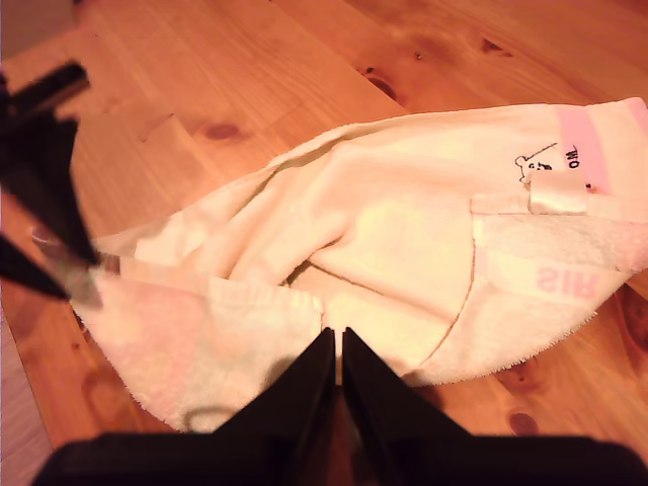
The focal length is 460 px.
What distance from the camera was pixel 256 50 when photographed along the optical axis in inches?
16.33

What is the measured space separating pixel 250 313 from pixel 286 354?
0.035 metres

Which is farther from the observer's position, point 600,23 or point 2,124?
point 600,23

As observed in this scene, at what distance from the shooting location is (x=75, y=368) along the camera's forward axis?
11.74 inches

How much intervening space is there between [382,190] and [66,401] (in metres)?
0.245

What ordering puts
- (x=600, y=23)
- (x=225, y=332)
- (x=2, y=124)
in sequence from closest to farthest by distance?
(x=2, y=124) < (x=225, y=332) < (x=600, y=23)

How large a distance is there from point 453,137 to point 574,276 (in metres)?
0.127

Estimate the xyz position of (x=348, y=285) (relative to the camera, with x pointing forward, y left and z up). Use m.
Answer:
(0.293, -0.012, -0.027)

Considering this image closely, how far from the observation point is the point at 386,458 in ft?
0.243

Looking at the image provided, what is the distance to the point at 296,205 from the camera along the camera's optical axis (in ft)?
1.080

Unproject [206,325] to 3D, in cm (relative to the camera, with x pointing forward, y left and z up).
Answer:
(28.7, 7.7, -5.1)

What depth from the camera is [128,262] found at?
12.46 inches

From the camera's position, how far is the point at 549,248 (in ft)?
0.902

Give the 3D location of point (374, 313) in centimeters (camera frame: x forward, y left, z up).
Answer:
(28.1, -2.7, -4.3)

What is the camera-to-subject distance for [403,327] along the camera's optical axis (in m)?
0.274

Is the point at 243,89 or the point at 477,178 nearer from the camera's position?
the point at 477,178

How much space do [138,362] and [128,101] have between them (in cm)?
24.5

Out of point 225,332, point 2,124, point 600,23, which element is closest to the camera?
point 2,124

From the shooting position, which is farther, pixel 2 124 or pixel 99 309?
pixel 99 309

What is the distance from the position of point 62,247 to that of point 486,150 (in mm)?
272

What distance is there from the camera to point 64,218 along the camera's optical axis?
243 mm

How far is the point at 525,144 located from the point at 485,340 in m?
0.144

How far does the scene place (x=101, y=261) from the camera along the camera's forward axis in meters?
0.317
